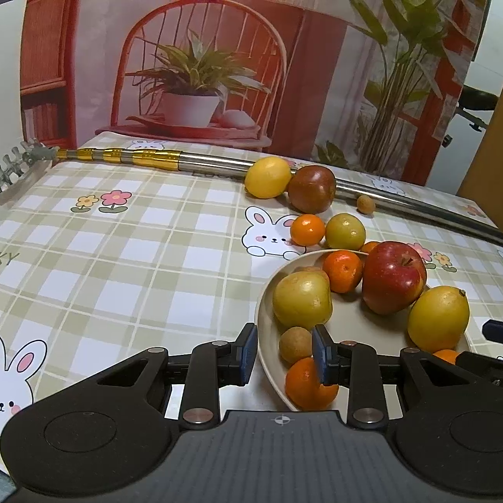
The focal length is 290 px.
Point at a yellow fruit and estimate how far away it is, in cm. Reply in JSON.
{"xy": [302, 296], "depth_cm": 19.9}
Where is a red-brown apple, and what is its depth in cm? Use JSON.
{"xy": [395, 271], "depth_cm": 22.4}
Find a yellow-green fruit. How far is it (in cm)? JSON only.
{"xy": [438, 320], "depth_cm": 20.1}
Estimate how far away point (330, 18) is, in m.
0.479
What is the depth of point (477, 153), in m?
0.589
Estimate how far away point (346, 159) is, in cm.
74.9
